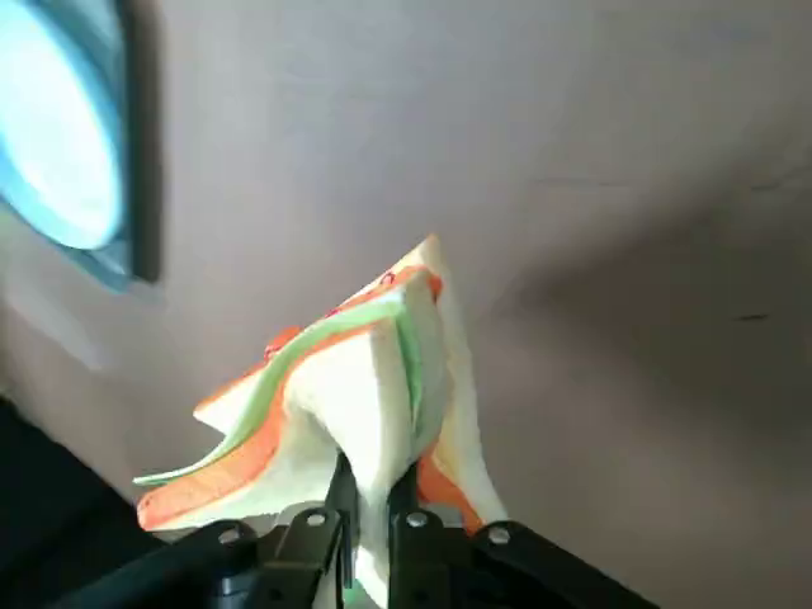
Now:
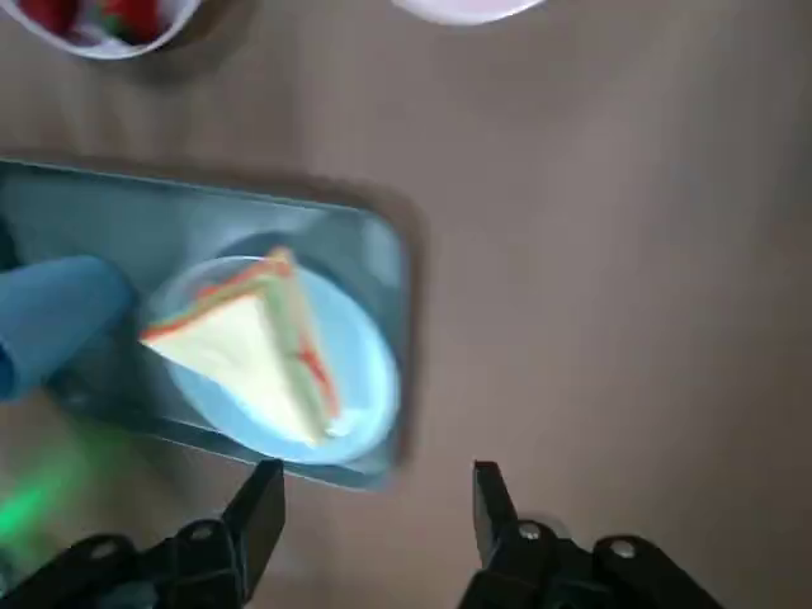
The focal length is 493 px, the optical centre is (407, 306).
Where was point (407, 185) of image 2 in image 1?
out of view
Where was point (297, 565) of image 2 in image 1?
[86, 355]
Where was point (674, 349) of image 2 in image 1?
[361, 246]
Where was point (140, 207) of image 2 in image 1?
out of view
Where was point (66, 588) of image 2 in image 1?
on the gripper
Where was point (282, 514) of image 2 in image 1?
on the gripper
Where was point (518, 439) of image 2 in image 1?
[236, 295]
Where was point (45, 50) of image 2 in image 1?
out of view
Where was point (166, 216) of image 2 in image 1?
out of view
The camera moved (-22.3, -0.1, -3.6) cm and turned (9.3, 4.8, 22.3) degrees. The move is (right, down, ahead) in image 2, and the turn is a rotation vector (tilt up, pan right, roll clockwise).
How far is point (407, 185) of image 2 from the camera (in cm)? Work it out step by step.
Match in image 1: out of view, so can't triangulate
Depth by eye ≈ 30.6 cm
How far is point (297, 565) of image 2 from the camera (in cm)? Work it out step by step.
Match in image 1: (86, 355)
Lens distortion: small
Corrected for the turn = (86, 355) rotated by (-9.3, -4.8, -22.3) degrees = (70, 584)
Parallax in x = 70 − 297 = -227 px
Pixels from centre = 70 − 407 = -337 px
Depth = (focal length × move right − pixels from centre × move ahead) / parallax = (493 × (-22.3) − (-337) × (-3.6)) / (-227) = (-10993.9 − 1213.2) / (-227) = -12207.1 / (-227) = 53.8 cm
